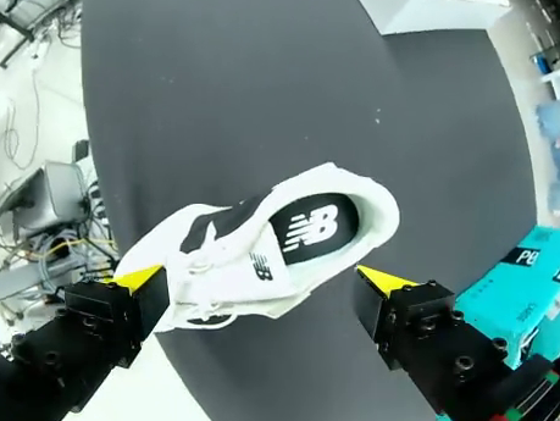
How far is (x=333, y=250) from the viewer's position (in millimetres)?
240

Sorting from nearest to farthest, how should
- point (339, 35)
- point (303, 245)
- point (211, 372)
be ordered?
point (303, 245)
point (339, 35)
point (211, 372)

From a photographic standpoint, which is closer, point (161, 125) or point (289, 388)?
point (161, 125)

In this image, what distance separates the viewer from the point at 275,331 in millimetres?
296

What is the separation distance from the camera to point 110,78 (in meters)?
0.247

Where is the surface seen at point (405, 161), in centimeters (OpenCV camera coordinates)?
(15.8, -5.7, 29.2)

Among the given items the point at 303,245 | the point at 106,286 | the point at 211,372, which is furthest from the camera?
the point at 211,372

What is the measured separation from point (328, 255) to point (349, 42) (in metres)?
0.260

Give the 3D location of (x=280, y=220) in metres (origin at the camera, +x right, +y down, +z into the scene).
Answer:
(0.000, 0.009, 0.242)

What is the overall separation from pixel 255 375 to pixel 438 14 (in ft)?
1.806

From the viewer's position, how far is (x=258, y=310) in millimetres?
185

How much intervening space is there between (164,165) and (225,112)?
0.298ft

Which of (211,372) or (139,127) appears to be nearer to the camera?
(139,127)

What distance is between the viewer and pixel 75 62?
86.7cm

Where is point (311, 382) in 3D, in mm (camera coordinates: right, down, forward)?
(49, 249, 311)

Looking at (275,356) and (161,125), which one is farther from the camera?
(275,356)

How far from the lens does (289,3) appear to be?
258 mm

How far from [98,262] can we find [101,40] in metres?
0.892

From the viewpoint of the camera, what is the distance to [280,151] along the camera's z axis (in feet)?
0.906

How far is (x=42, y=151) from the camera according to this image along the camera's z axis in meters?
0.900

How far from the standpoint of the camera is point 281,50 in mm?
264

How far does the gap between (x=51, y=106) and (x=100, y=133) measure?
1238 millimetres

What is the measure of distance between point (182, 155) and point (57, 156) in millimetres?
1199
